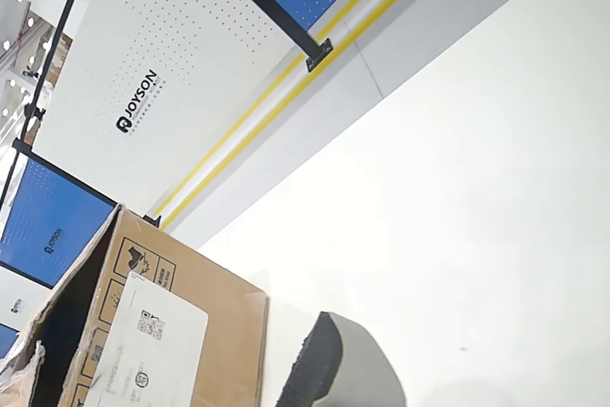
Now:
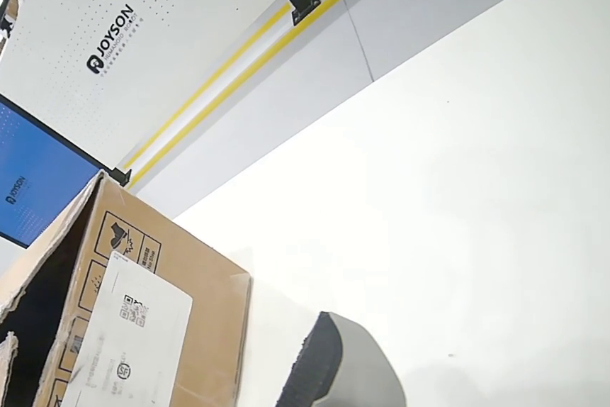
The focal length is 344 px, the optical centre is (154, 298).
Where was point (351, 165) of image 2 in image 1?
[354, 184]
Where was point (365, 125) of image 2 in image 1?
[364, 147]
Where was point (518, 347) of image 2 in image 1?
[524, 332]
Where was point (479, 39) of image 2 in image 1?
[461, 57]
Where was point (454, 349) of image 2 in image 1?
[462, 342]
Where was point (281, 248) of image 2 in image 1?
[294, 266]
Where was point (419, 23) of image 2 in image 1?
[430, 56]
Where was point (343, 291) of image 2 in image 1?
[353, 299]
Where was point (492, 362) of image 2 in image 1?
[500, 350]
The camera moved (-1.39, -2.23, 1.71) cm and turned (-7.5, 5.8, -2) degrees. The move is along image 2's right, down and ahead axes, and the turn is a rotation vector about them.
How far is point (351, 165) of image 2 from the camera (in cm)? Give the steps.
Match in image 1: (354, 184)
Lens distortion: too large to triangulate
Estimated depth ≈ 27.0 cm
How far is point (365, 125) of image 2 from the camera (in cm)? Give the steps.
Match in image 1: (364, 147)
Lens distortion: too large to triangulate
Estimated depth ≈ 27.2 cm
